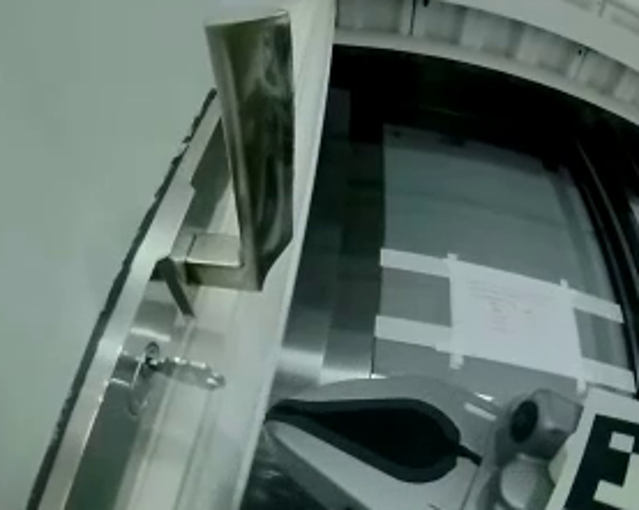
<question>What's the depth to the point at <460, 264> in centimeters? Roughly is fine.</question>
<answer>About 88cm from the camera.</answer>
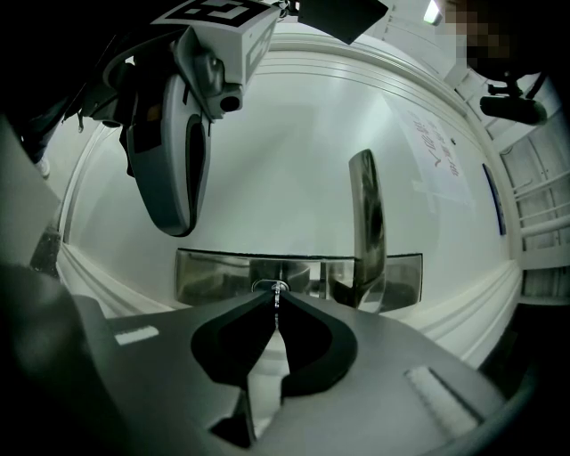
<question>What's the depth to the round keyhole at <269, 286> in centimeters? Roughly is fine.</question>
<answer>About 14cm from the camera.</answer>
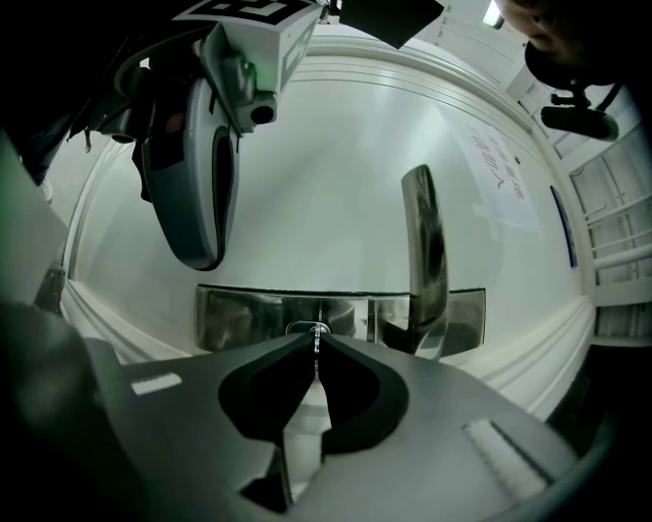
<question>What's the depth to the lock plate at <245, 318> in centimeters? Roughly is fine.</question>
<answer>About 14cm from the camera.</answer>
